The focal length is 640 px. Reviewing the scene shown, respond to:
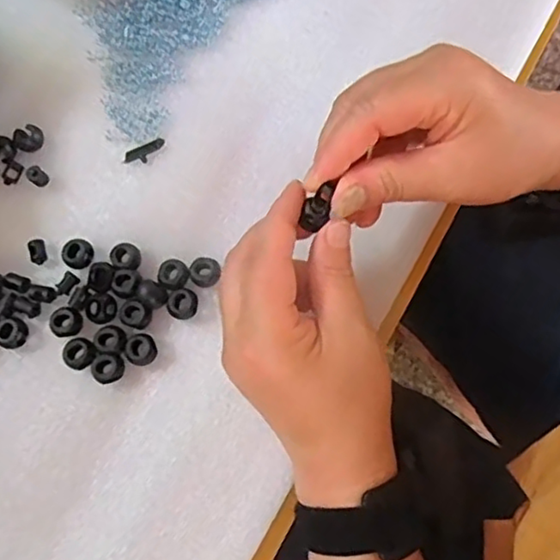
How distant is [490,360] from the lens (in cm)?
48.5

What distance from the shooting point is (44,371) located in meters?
0.367

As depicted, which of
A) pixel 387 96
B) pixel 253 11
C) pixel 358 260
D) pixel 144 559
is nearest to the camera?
pixel 387 96

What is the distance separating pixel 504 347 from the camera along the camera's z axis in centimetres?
47.1

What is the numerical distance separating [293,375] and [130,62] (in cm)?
24.4

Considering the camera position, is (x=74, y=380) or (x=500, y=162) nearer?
(x=500, y=162)

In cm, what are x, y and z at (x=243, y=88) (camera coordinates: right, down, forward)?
(-2.3, -12.2, 40.4)

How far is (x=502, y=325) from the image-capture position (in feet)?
1.521

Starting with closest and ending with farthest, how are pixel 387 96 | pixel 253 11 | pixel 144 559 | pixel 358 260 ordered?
1. pixel 387 96
2. pixel 144 559
3. pixel 358 260
4. pixel 253 11

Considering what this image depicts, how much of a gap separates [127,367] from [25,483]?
3.22 inches

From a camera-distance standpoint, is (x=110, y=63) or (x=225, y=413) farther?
(x=110, y=63)

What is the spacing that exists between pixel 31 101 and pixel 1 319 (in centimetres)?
14.4

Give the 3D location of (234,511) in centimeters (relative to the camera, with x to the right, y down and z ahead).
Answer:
(-2.5, 12.5, 34.4)

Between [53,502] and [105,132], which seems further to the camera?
[105,132]

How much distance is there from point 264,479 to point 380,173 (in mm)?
176

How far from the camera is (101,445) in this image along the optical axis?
0.355 meters

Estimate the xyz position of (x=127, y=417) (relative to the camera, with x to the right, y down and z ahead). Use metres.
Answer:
(-0.086, 0.077, 0.359)

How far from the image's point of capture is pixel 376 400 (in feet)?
0.992

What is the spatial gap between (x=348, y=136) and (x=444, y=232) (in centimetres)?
11.0

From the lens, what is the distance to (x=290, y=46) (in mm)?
411

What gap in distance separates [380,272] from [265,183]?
0.087 m

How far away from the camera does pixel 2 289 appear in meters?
0.376

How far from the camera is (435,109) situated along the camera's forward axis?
0.281m
